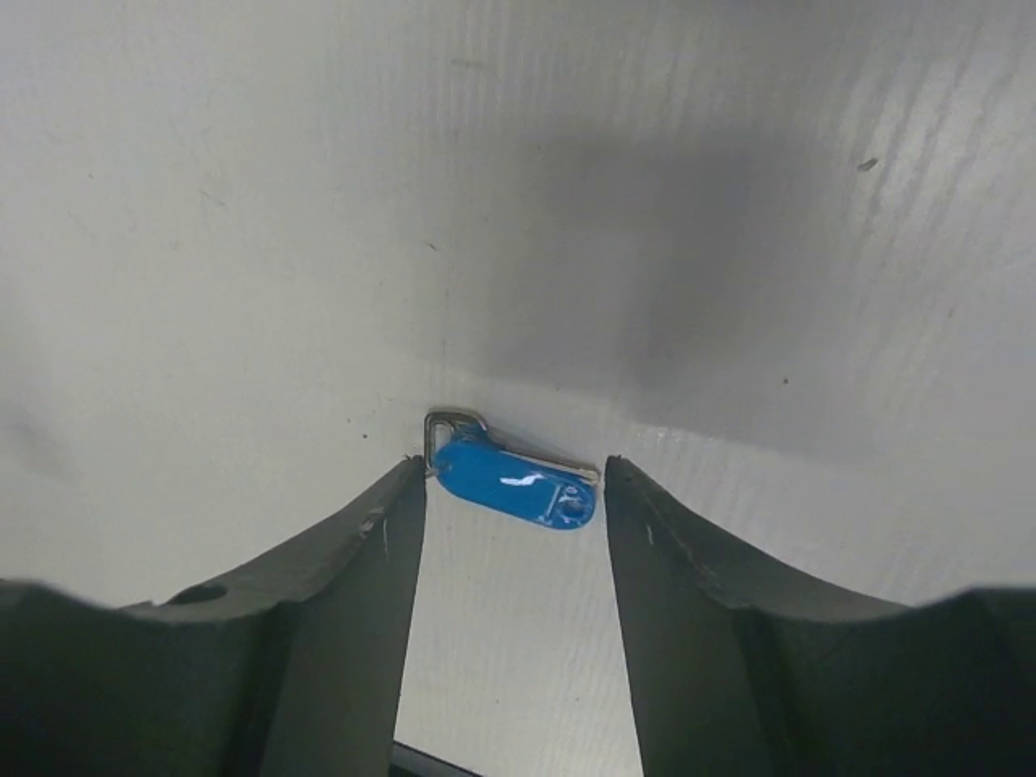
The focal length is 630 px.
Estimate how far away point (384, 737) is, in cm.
10.2
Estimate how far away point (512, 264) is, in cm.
15.8
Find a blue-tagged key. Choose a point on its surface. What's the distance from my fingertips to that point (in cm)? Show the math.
Where the fingertips would meet: at (513, 471), depth ≈ 14.9 cm
Blue-tagged key: at (538, 489), depth ≈ 17.7 cm
Forward = object depth - fingertip depth = 17.7 - 14.9 = 2.8 cm
Right of the fingertips ≈ 0.7 cm
Down from the fingertips ≈ 0.8 cm
Distance = sqrt(forward^2 + right^2 + down^2) = sqrt(2.8^2 + 0.7^2 + 0.8^2) = 3.0 cm
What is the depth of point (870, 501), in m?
0.156
